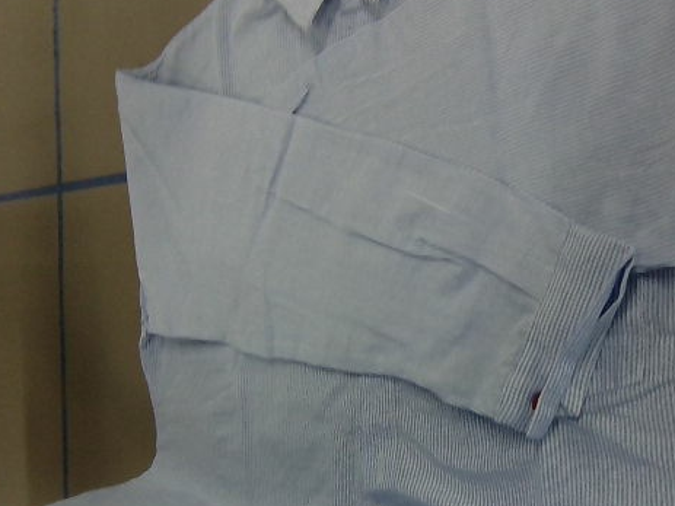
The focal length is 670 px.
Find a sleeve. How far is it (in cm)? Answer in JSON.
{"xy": [302, 239], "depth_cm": 47.2}
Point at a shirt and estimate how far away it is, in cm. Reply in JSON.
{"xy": [483, 344], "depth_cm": 38.5}
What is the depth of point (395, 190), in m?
0.422
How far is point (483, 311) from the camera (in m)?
0.386
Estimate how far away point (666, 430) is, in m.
0.336
